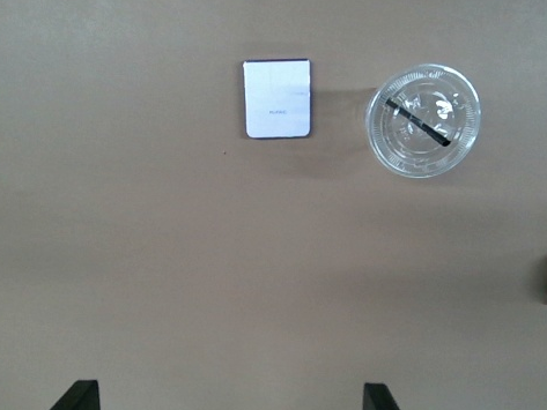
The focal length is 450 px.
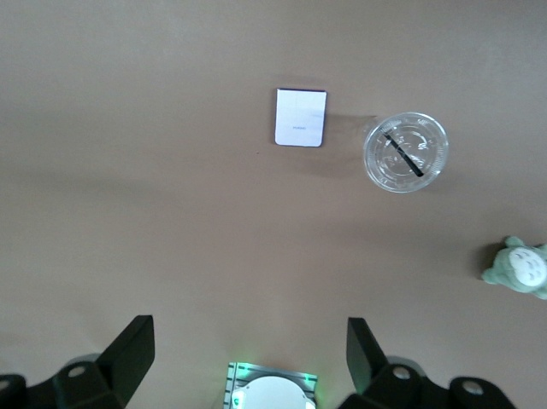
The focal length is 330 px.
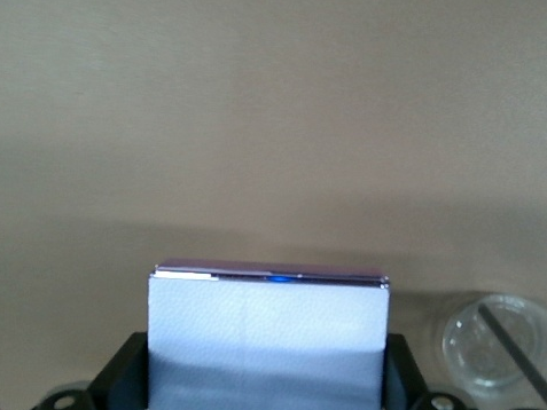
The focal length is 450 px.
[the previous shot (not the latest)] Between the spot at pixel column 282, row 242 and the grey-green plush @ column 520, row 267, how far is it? 39.2 cm
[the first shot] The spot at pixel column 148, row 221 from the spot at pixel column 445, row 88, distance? 37.6 cm
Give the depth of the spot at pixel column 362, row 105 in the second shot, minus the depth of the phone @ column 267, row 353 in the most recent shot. 37.4 cm
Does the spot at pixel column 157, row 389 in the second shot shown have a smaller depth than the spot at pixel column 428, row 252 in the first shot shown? No
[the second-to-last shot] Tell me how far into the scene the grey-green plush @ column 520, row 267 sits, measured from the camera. 52.9 cm
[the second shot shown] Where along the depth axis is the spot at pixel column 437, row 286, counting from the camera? 62.2 cm
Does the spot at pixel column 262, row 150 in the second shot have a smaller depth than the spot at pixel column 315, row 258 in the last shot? No
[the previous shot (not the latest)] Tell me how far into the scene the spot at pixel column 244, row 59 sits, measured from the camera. 50.1 cm
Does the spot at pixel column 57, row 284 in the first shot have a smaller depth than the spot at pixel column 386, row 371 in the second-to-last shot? No
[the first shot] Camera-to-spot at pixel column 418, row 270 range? 58.6 cm
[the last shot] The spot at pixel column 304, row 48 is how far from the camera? 23.1 cm
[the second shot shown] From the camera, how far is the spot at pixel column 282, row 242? 60.9 cm
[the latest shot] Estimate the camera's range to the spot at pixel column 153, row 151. 24.6 cm
